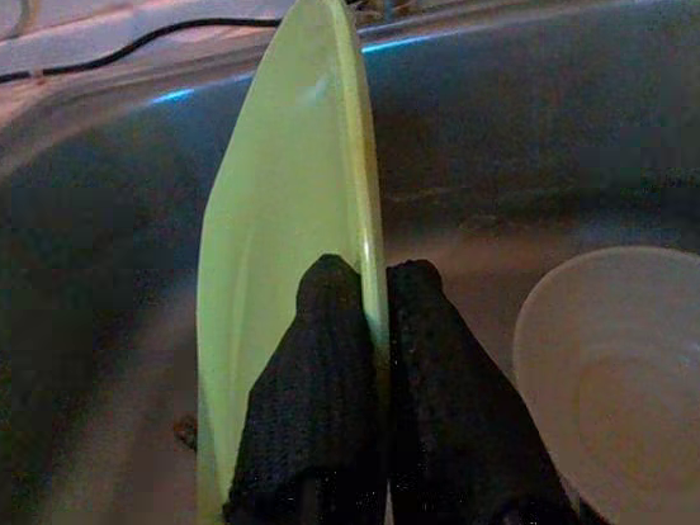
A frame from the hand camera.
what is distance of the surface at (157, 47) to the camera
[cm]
40.0 centimeters

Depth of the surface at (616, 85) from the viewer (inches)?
12.2 inches

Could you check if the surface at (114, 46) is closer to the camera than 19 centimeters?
nope

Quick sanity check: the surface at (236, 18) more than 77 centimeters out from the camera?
nope

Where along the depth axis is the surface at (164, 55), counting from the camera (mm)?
385 millimeters

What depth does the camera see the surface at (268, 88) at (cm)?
18.4 centimeters

